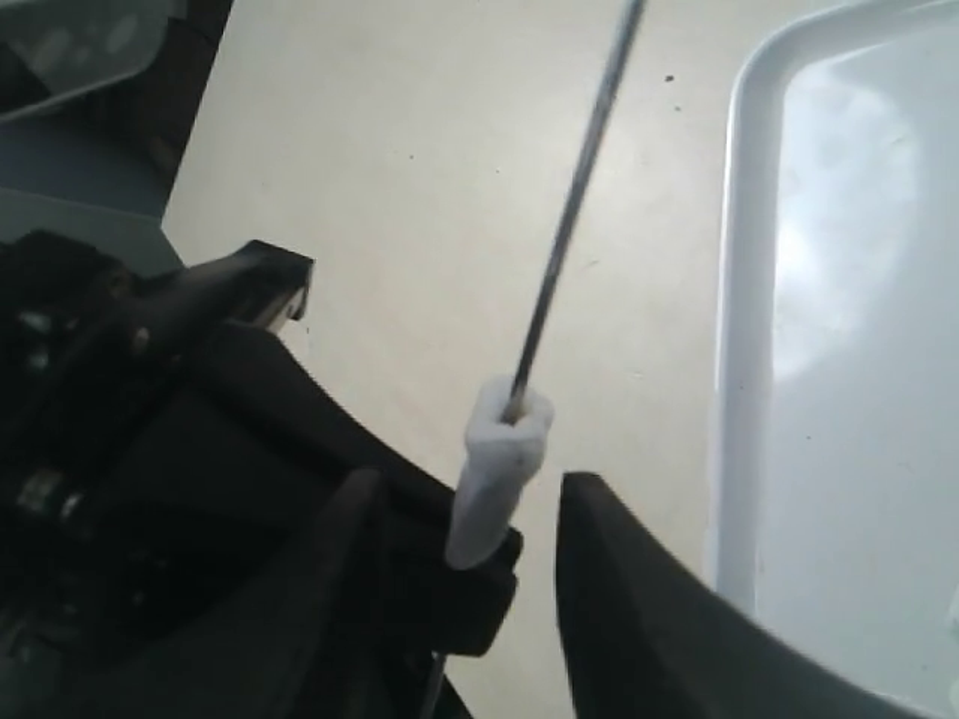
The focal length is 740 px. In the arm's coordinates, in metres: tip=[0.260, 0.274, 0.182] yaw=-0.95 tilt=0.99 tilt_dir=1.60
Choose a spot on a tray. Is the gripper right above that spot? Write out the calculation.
Tray: at (833, 523)
Spot straight below the gripper: (933, 483)
Gap right in the image ~ -0.032 m
Gap up in the image ~ -0.016 m
Image right, in the arm's axes = (cos(yaw), sin(yaw)) = (cos(-0.95), sin(-0.95)) = (0.582, -0.813)
Image up, in the arm's axes = (-sin(yaw), cos(yaw)) = (0.813, 0.582)
Move = gap right * image right + gap up * image up = -0.032 * (0.582, -0.813) + (-0.016) * (0.813, 0.582) = (-0.032, 0.017) m
Target = tip + move = (0.260, 0.274) + (-0.032, 0.017) = (0.228, 0.291) m
Length of the move = sqrt((-0.032)**2 + 0.017**2) = 0.036 m
Lined up (within 0.02 m)? 0.036 >= 0.02, so no
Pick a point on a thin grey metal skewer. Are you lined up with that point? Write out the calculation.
Thin grey metal skewer: at (564, 231)
Spot straight below the gripper: (933, 483)
Gap right in the image ~ -0.166 m
Gap up in the image ~ 0.116 m
Image right, in the arm's axes = (cos(yaw), sin(yaw)) = (cos(-0.95), sin(-0.95)) = (0.582, -0.813)
Image up, in the arm's axes = (-sin(yaw), cos(yaw)) = (0.813, 0.582)
Move = gap right * image right + gap up * image up = -0.166 * (0.582, -0.813) + 0.116 * (0.813, 0.582) = (-0.002, 0.202) m
Target = tip + move = (0.260, 0.274) + (-0.002, 0.202) = (0.258, 0.476) m
Length of the move = sqrt((-0.002)**2 + 0.202**2) = 0.202 m
Lined up (within 0.02 m)? 0.202 >= 0.02, so no
